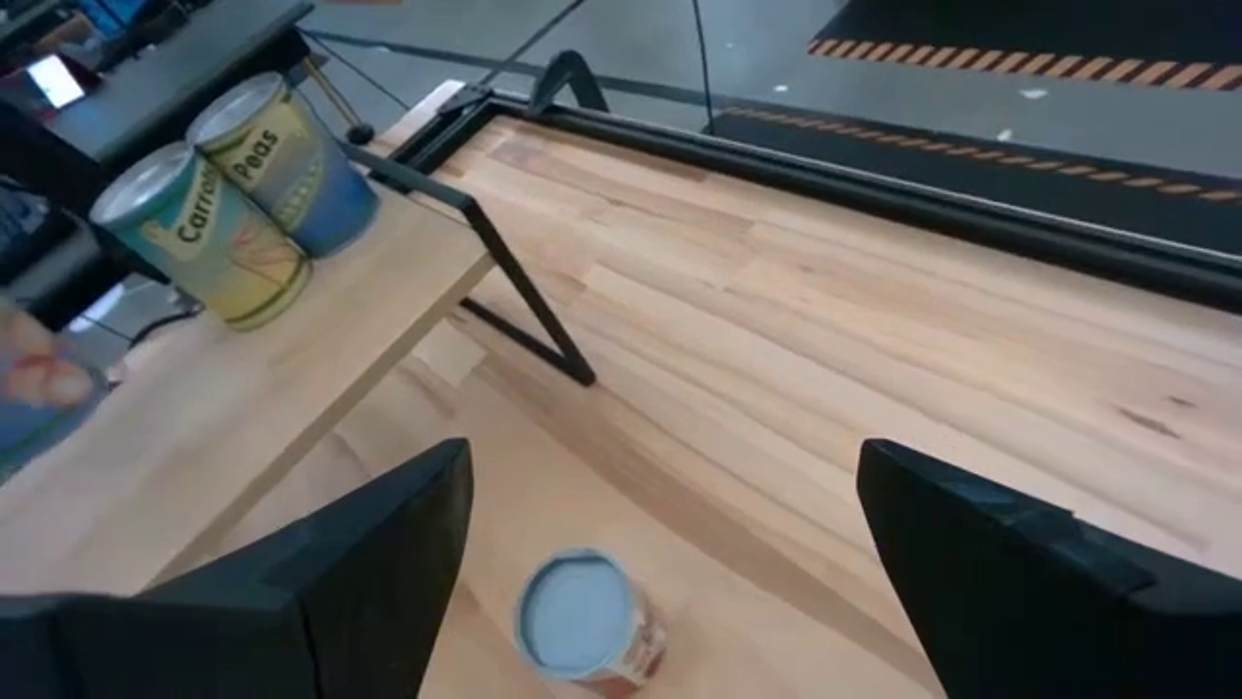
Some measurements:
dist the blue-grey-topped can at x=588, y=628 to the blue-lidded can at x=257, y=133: 33.6 centimetres
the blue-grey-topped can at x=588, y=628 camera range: 31.0 centimetres
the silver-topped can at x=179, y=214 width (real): 6.6 centimetres
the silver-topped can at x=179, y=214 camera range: 35.2 centimetres
